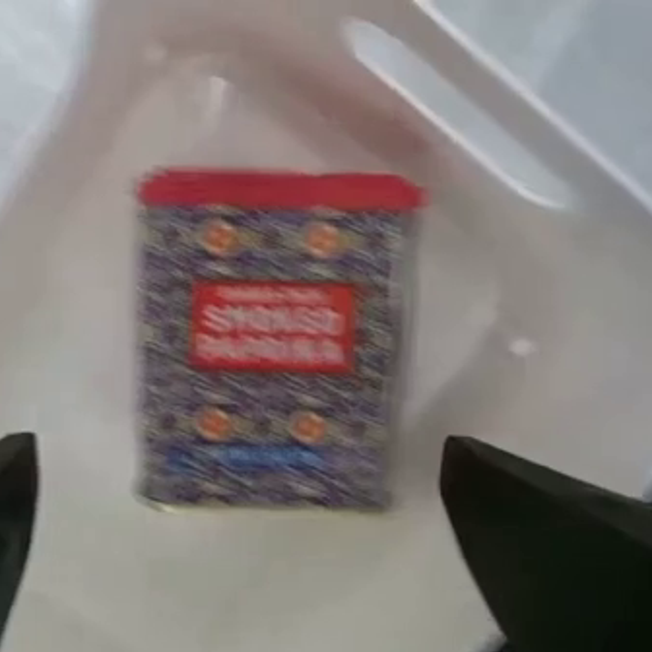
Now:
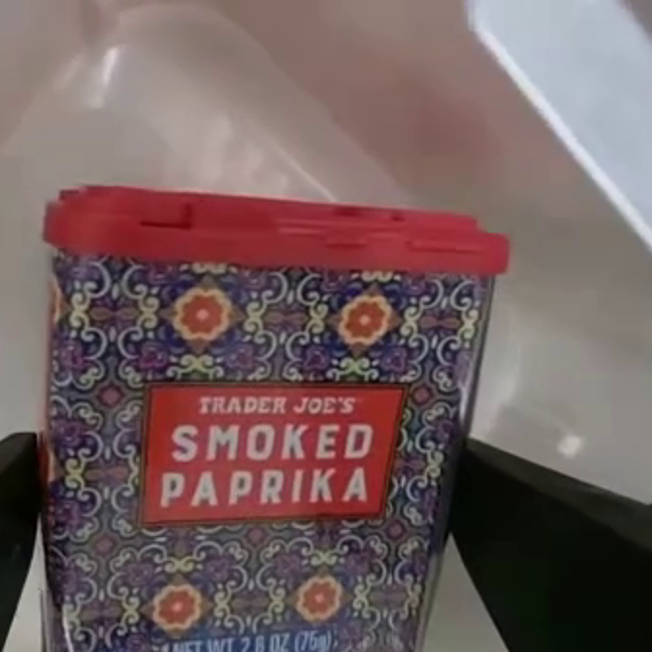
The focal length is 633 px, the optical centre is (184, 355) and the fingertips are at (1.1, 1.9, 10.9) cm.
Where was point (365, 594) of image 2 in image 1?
[338, 426]
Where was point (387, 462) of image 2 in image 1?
[349, 336]
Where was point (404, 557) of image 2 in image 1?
[365, 403]
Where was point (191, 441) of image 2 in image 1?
[219, 316]
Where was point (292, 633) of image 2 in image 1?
[289, 449]
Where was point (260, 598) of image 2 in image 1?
[266, 423]
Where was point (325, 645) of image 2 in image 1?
[312, 459]
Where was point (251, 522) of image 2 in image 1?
[259, 372]
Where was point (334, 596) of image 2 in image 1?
[316, 426]
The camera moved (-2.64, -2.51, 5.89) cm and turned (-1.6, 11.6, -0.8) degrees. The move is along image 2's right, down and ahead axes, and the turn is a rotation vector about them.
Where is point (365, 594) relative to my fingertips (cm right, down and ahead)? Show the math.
In image 1: (338, 426)
Lens distortion: small
Corrected for the turn = (338, 426) rotated by (1.6, -11.6, 0.8) degrees = (206, 408)
Parallax in y = 408 - 594 = -186 px
Pixels from centre = 408 - 355 = 53 px
Depth = (focal length * move down - pixels from centre * move ahead) / parallax = (633 * (-2.51) - 53 * 5.89) / (-186) = (-1588.83 - 312.17) / (-186) = -1901 / (-186) = 10.2 cm
Right of the camera = (x - centre x) * depth / focal length = (365 - 184) * 10.2 / 633 = 2.9 cm
Down from the camera = (y - centre y) * depth / focal length = (594 - 355) * 10.2 / 633 = 3.9 cm
From the fingertips = (right, down, depth) - fingertips = (2.9, 3.9, 10.2) - (1.1, 1.9, 10.9) = (1.8, 2.0, -0.7) cm
If I closed now, would that point be between the fingertips? maybe
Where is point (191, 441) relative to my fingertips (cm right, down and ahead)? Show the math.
In image 1: (219, 316)
Lens distortion: small
Corrected for the turn = (219, 316) rotated by (1.6, -11.6, 0.8) degrees = (91, 297)
Parallax in y = 297 - 441 = -144 px
Pixels from centre = 297 - 355 = -58 px
Depth = (focal length * move down - pixels from centre * move ahead) / parallax = (633 * (-2.51) - (-58) * 5.89) / (-144) = (-1588.83 - (-341.62)) / (-144) = -1247.21 / (-144) = 8.7 cm
Right of the camera = (x - centre x) * depth / focal length = (191 - 184) * 8.7 / 633 = 0.1 cm
Down from the camera = (y - centre y) * depth / focal length = (441 - 355) * 8.7 / 633 = 1.2 cm
From the fingertips = (right, down, depth) - fingertips = (0.1, 1.2, 8.7) - (1.1, 1.9, 10.9) = (-1.0, -0.7, -2.2) cm
If I closed now, would that point be between the fingertips? maybe
